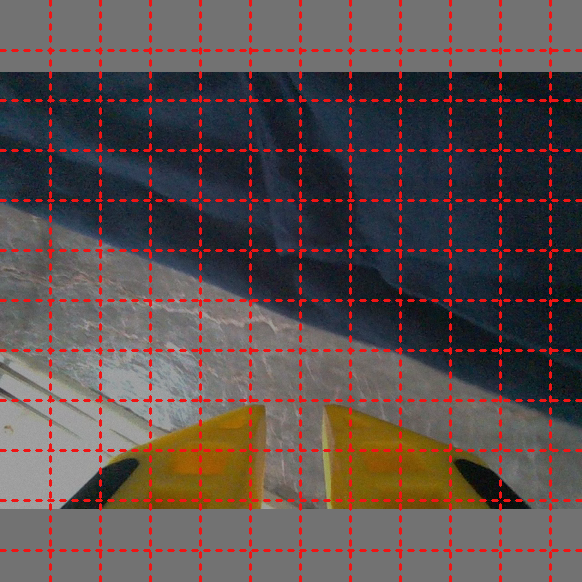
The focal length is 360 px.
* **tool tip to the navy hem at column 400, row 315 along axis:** 4.9 cm
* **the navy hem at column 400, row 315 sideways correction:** 4.0 cm to the right
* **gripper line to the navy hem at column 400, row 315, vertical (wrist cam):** 0.4 cm up
